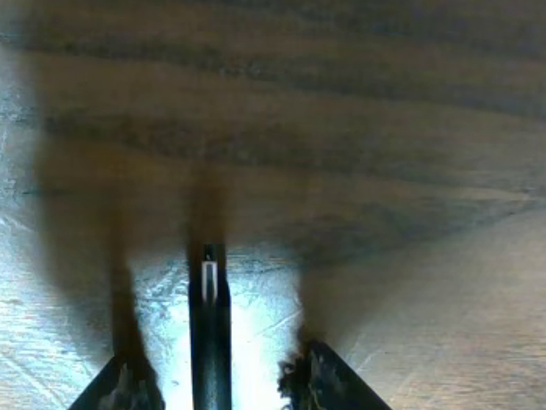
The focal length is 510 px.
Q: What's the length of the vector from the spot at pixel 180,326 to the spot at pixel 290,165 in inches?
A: 1.4
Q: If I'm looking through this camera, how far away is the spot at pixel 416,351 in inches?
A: 3.9
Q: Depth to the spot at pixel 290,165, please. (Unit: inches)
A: 3.0
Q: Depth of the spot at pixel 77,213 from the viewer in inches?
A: 3.0
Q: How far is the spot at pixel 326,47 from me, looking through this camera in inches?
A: 2.8
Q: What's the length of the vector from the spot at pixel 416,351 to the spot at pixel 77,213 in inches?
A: 2.6
